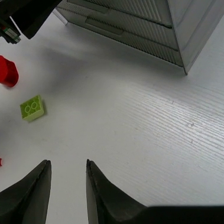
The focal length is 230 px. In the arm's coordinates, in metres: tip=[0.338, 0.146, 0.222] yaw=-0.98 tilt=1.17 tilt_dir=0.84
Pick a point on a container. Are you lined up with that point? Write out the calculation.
Container: pixel (149, 24)
Spot straight below the gripper: (146, 179)
Offset right in the image ≈ 0.037 m
Offset up in the image ≈ 0.159 m
Image right, in the arm's axes = (cos(yaw), sin(yaw)) = (cos(-0.98), sin(-0.98)) = (0.557, -0.830)
Image up, in the arm's axes = (-sin(yaw), cos(yaw)) = (0.830, 0.557)
Move = offset right × image right + offset up × image up = 0.037 × (0.557, -0.830) + 0.159 × (0.830, 0.557) = (0.153, 0.058) m
Goal = tip + move = (0.338, 0.146) + (0.153, 0.058) = (0.491, 0.204) m
Distance to move = √(0.153² + 0.058²) = 0.164 m
Lined up (within 0.02 m)? 0.164 ≥ 0.02, so no
